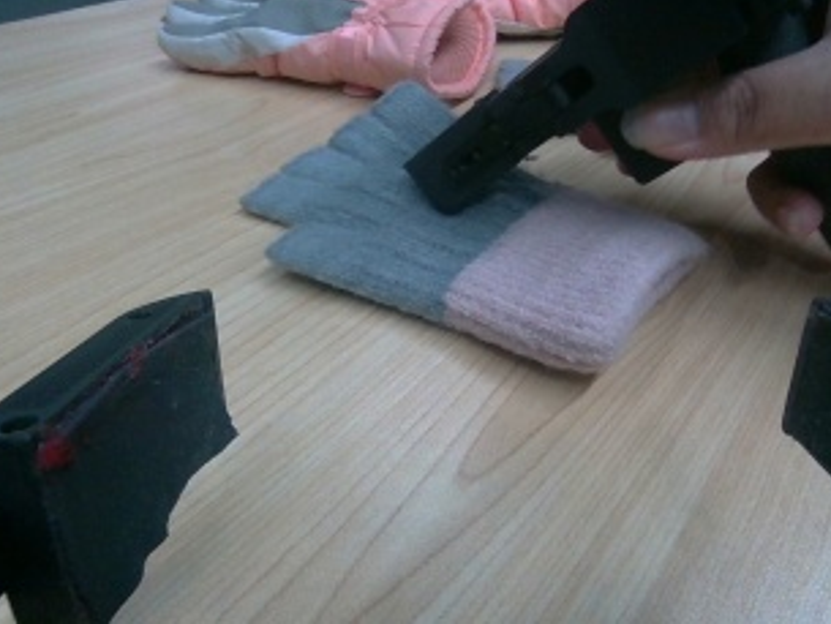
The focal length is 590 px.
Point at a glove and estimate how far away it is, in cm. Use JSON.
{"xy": [363, 31], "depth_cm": 29.8}
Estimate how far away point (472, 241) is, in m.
0.196
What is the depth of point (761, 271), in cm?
20.8
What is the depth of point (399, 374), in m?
0.168
